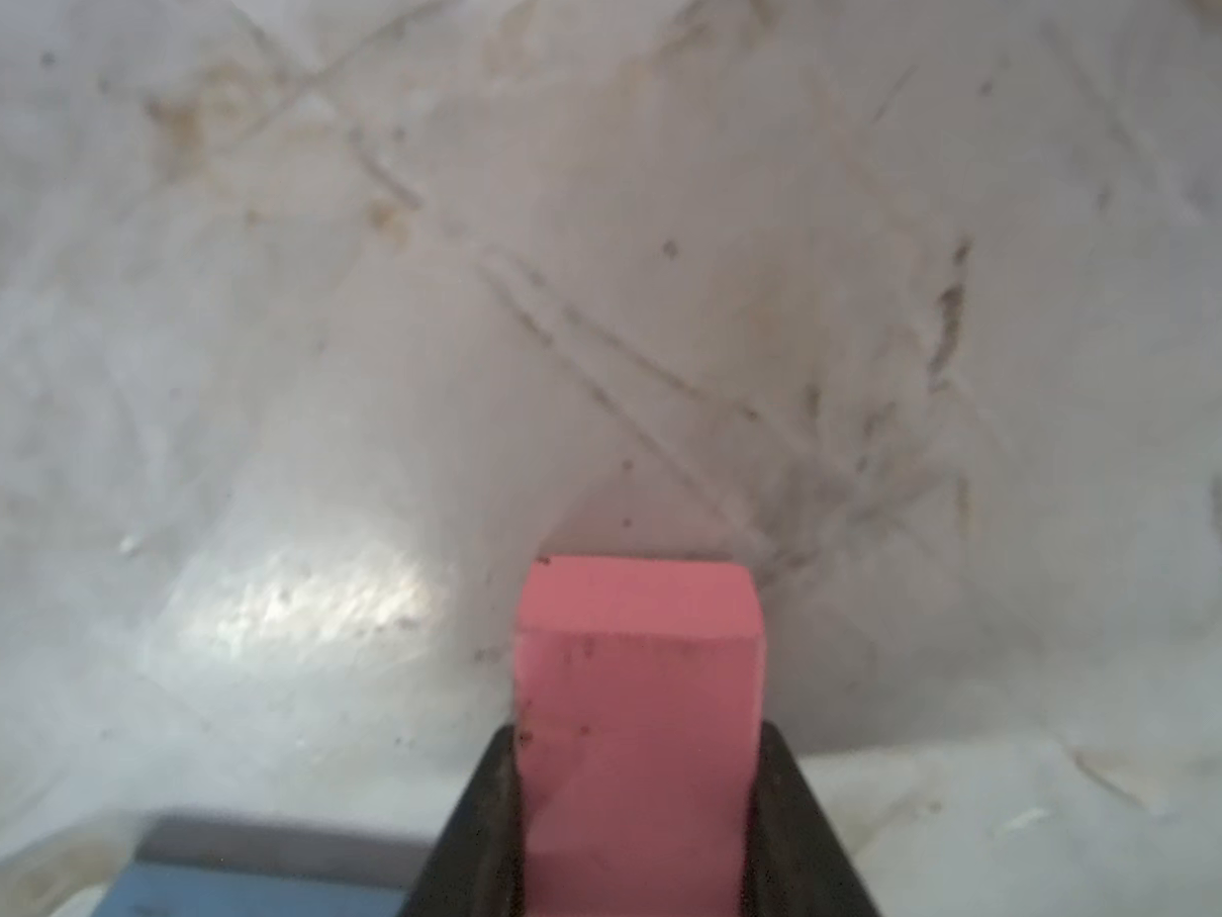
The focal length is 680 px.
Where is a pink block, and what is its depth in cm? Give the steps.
Pixel: (642, 643)
Endpoints: (519, 771), (754, 771)
Span in the image = 754 - 519 = 235 px
Real span ~ 2.7 cm
Depth = focal length * real span / span in the image = 680 * 2.7 / 235 = 7.8 cm
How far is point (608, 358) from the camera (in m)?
0.084
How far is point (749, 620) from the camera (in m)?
0.078
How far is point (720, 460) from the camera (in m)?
0.088
